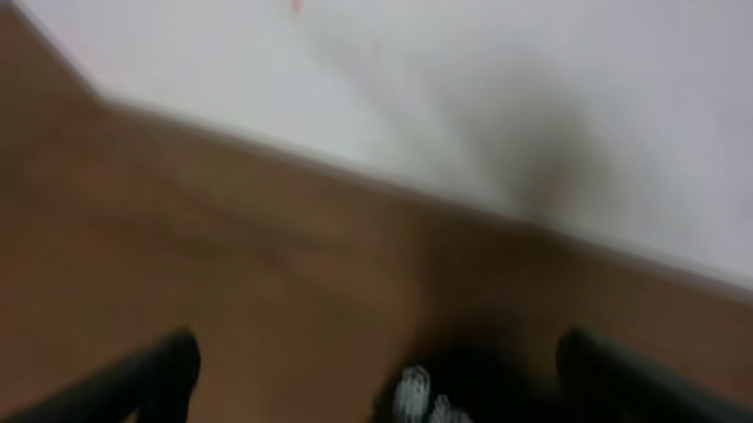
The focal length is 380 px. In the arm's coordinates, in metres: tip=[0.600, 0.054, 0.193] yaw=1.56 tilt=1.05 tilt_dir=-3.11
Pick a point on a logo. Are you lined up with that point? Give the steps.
Logo: at (419, 397)
Where the gripper would land if it went straight down: (397, 422)
Gap right in the picture ~ 0.016 m
Gap up in the picture ~ 0.015 m
Picture right, in the arm's axes = (cos(yaw), sin(yaw)) = (cos(1.56), sin(1.56)) = (0.011, 1.000)
Picture up, in the arm's axes = (-sin(yaw), cos(yaw)) = (-1.000, 0.011)
Move = gap right * picture right + gap up * picture up = 0.016 * (0.011, 1.000) + 0.015 * (-1.000, 0.011) = (-0.015, 0.016) m
New position = tip + move = (0.600, 0.054) + (-0.015, 0.016) = (0.585, 0.070) m
Distance to move = sqrt((-0.015)**2 + 0.016**2) = 0.022 m
Lined up (within 0.02 m)? 0.022 >= 0.02, so no
